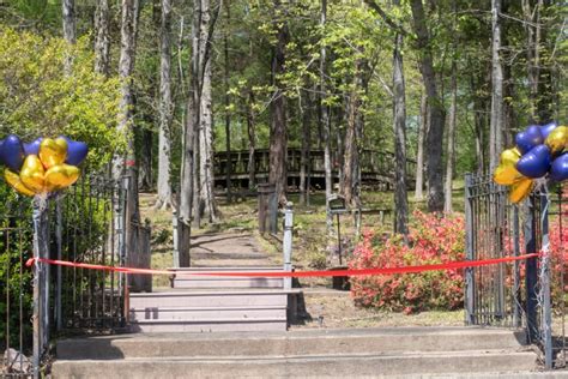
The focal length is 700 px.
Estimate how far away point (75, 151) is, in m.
7.34
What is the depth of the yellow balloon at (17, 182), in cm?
699.2
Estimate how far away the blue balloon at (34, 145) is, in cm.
710.5
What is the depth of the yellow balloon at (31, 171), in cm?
689.5
